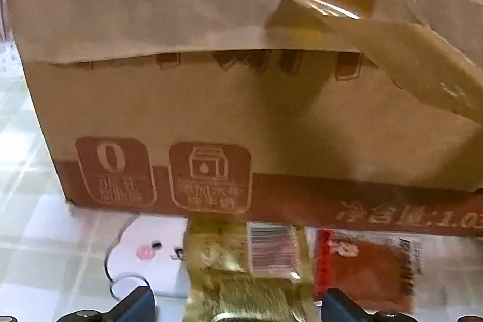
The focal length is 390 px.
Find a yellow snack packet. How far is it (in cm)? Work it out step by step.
Position in the image: (250, 307)
Endpoints: (189, 290), (313, 296)
Apparent size = sqrt((313 - 189)^2 + (296 - 290)^2) = 124 px
Actual size: about 5.1 cm
Depth = focal length * actual size / apparent size = 390 * 5.1 / 124 = 16.0 cm
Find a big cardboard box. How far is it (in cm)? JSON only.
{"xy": [190, 83], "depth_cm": 13.7}
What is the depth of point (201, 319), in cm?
14.8
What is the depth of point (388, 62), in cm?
9.5
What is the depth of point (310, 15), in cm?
10.9
